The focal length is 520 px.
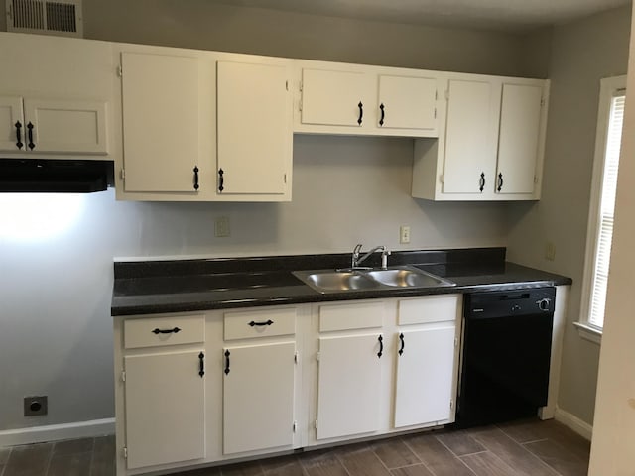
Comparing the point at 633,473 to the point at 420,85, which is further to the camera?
the point at 420,85

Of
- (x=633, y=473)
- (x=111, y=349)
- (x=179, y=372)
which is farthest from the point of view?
(x=111, y=349)

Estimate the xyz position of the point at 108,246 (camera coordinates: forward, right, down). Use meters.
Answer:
(2.95, -1.17, 0.05)

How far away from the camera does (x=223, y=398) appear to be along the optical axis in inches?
103

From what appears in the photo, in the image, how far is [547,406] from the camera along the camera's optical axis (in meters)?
3.32

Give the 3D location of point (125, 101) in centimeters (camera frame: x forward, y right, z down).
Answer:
(256, -94, -67)

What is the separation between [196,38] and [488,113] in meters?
1.81

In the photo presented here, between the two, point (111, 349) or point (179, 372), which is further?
point (111, 349)

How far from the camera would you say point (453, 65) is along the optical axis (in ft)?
11.3

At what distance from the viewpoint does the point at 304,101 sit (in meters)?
2.87

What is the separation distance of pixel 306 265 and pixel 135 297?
3.67 feet

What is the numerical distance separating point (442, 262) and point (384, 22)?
63.6 inches

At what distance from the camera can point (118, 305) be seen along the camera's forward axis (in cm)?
238

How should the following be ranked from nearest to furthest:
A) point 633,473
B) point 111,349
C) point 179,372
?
point 633,473 < point 179,372 < point 111,349

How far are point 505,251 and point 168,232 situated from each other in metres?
2.36

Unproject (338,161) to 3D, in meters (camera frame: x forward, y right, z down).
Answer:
(3.31, 0.13, -0.49)

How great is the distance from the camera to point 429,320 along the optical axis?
2949 millimetres

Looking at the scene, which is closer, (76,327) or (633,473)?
(633,473)

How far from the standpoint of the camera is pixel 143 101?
8.48ft

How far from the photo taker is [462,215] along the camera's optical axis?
12.1 ft

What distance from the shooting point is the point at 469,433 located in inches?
124

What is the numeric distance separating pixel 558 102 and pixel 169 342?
8.95 feet

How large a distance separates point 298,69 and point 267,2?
17.6 inches
